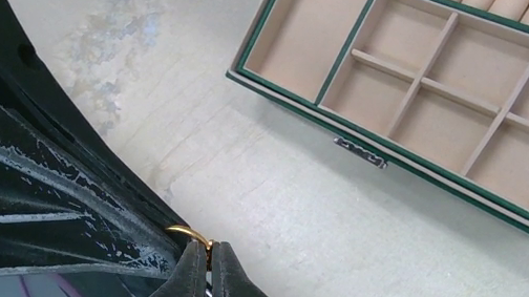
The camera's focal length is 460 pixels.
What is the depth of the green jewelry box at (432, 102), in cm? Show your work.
True size ≈ 9.5 cm
Endpoints: (401, 166), (478, 11)
Size in the image = √((478 − 401)² + (166 − 11)²) = 173 px
Depth = focal length × true size / size in the image = 460 × 9.5 / 173 = 25.3 cm
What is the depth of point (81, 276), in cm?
48.4
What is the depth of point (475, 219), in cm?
30.3
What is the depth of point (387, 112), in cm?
29.1
